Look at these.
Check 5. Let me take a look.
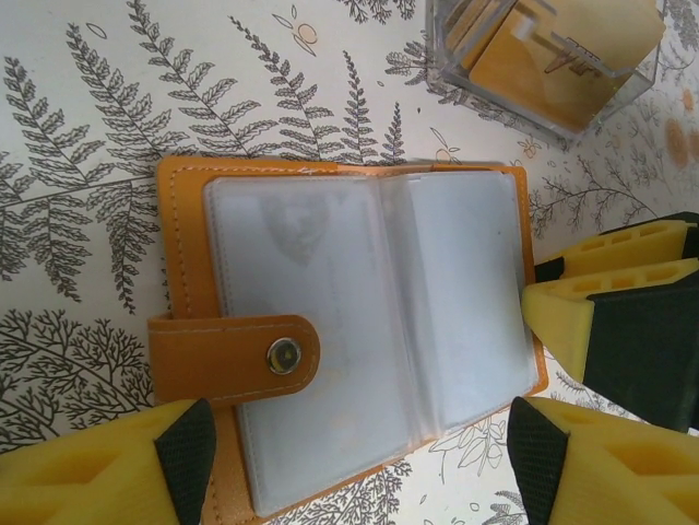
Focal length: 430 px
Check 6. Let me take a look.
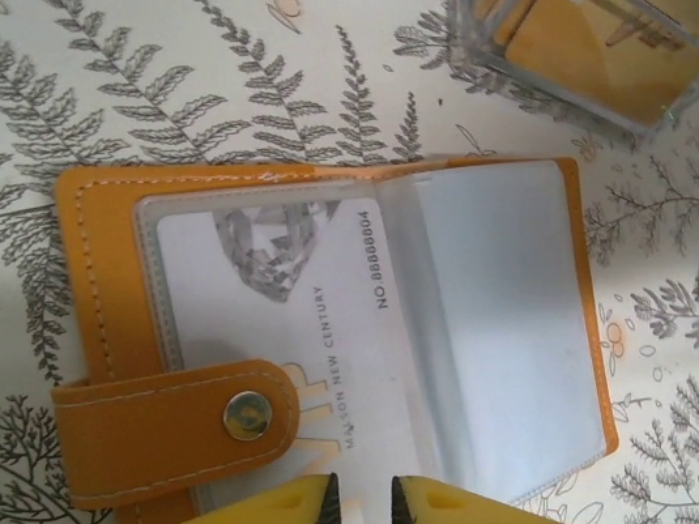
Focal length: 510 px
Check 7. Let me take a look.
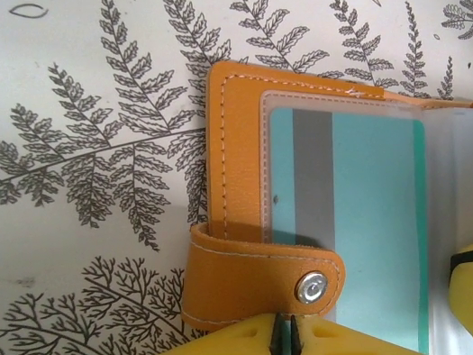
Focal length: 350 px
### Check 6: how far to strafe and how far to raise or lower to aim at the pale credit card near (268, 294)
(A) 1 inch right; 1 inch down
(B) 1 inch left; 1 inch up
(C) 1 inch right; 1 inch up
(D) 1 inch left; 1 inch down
B

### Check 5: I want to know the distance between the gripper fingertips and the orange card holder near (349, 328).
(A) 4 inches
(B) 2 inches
B

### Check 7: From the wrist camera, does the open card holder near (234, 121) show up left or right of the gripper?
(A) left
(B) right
A

